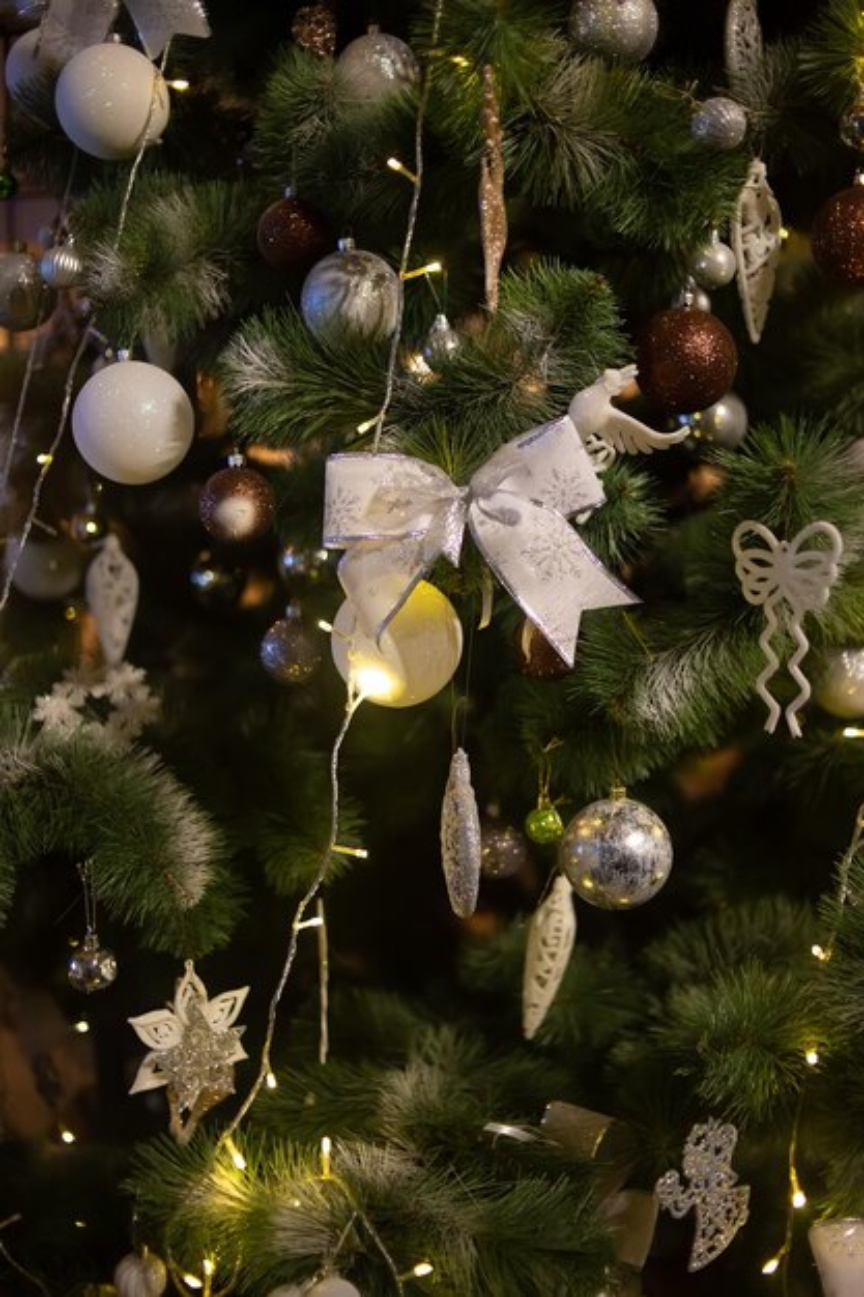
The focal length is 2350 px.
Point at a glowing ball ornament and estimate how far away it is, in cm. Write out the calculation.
Position in the image: (400, 649)
Edge pixels: (340, 674), (461, 626)
Apparent span = sqrt((461 - 340)**2 + (674 - 626)**2) = 130 px
True span ~ 8.1 cm
Distance = focal length * true span / apparent span = 2350 * 8.1 / 130 = 146.4 cm
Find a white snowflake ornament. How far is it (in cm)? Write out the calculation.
Position in the image: (191, 1051)
Edge pixels: (177, 1138), (193, 964)
Apparent span = sqrt((193 - 177)**2 + (1138 - 964)**2) = 175 px
True span ~ 12.0 cm
Distance = focal length * true span / apparent span = 2350 * 12.0 / 175 = 161.1 cm
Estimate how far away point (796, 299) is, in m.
1.802
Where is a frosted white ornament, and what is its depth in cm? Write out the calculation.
Position in the image: (786, 599)
Edge pixels: (788, 541), (792, 736)
Apparent span = sqrt((792 - 788)**2 + (736 - 541)**2) = 195 px
True span ~ 12.1 cm
Distance = focal length * true span / apparent span = 2350 * 12.1 / 195 = 145.8 cm
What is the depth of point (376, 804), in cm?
190.9
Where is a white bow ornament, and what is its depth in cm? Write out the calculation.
Position in the image: (498, 521)
Edge pixels: (324, 521), (635, 599)
Apparent span = sqrt((635 - 324)**2 + (599 - 521)**2) = 321 px
True span ~ 19.2 cm
Distance = focal length * true span / apparent span = 2350 * 19.2 / 321 = 140.6 cm
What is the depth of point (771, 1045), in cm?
153.3
